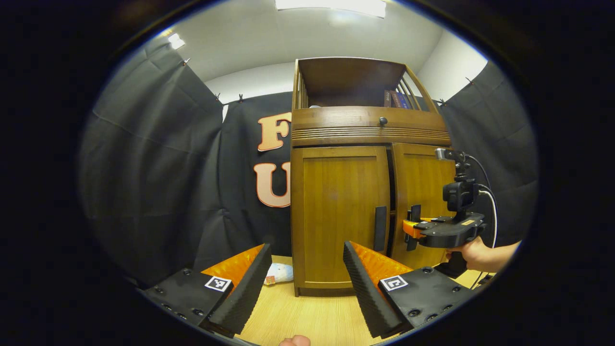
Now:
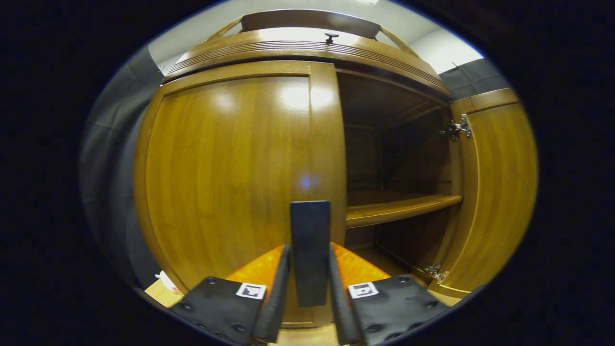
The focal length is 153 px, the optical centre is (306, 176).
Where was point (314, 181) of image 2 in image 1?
[379, 201]
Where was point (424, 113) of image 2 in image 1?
hidden
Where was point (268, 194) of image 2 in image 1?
[364, 206]
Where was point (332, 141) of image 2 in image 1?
[385, 187]
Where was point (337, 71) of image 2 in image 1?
[386, 149]
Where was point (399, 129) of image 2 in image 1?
hidden
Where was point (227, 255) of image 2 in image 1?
[345, 231]
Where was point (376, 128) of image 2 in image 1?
hidden
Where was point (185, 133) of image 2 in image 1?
[329, 183]
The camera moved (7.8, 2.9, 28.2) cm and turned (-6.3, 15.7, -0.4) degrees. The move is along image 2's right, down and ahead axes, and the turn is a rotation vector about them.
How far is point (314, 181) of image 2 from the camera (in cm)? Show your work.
Match in image 1: (379, 201)
Lens distortion: too large to triangulate
Estimated depth ≈ 14.1 cm
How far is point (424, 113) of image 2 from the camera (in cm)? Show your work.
Match in image 1: hidden, so can't triangulate
Estimated depth ≈ 26.0 cm
